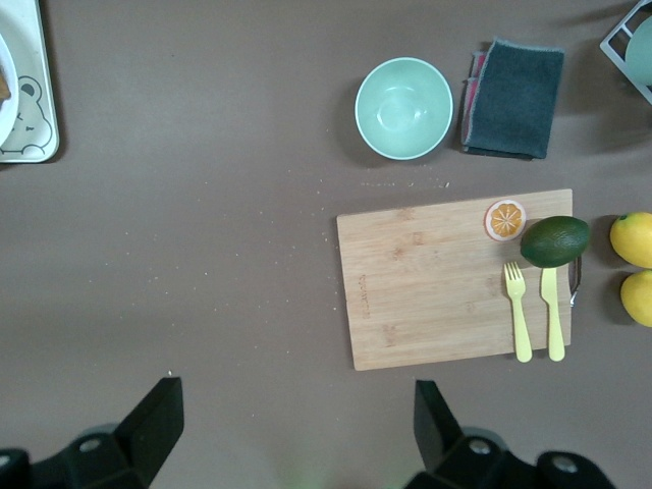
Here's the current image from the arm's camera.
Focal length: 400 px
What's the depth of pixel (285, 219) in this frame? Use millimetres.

562

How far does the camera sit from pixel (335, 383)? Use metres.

0.616

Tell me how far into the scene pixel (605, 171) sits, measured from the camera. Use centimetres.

54.6

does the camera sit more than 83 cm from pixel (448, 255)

No.

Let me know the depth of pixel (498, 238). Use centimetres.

54.9

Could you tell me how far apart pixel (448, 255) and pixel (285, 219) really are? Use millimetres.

236

